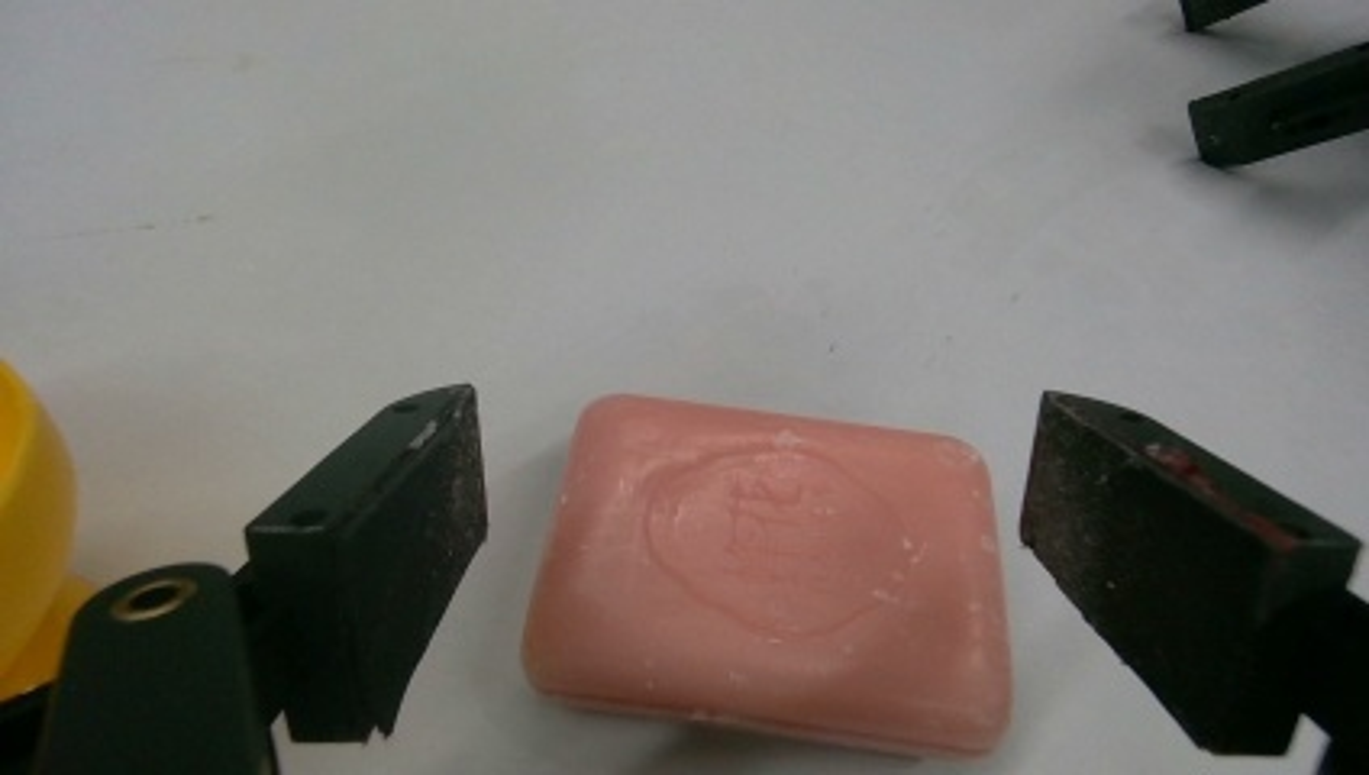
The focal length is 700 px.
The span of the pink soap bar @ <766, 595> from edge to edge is 0.051 meters.
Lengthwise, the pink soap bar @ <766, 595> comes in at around 0.073 meters.
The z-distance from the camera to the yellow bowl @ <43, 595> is 0.092 meters.
